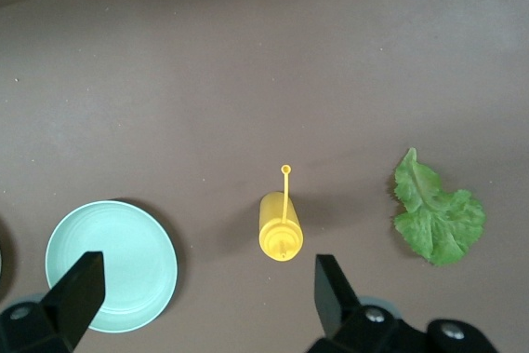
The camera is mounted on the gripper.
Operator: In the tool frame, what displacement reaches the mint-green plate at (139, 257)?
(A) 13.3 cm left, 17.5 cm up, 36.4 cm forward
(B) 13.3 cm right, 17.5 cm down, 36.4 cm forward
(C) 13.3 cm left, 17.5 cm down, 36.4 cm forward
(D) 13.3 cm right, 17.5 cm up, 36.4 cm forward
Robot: (C) 13.3 cm left, 17.5 cm down, 36.4 cm forward
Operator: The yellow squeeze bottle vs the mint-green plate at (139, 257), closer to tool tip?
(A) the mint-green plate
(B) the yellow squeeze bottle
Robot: (B) the yellow squeeze bottle
